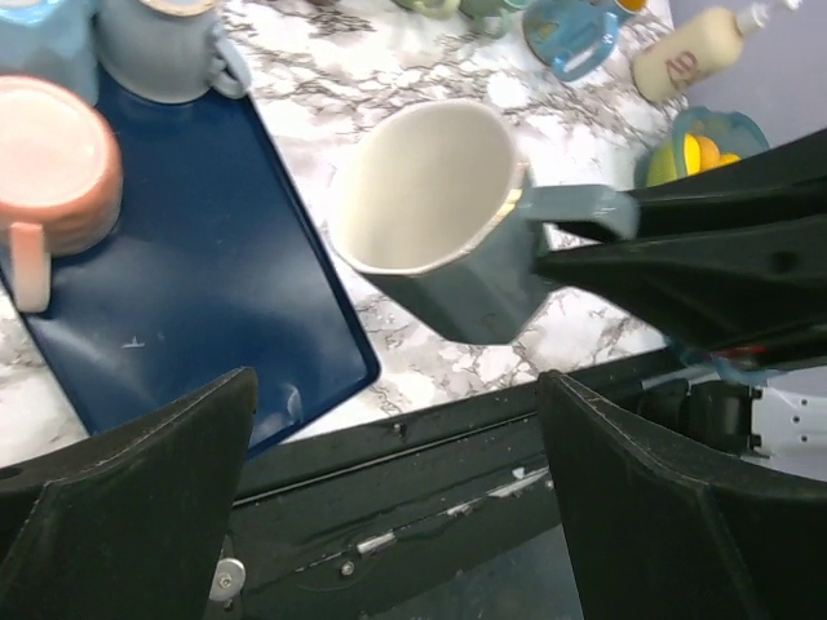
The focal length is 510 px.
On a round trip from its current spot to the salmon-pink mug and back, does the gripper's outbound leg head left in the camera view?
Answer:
yes
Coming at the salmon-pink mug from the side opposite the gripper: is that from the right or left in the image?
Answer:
left
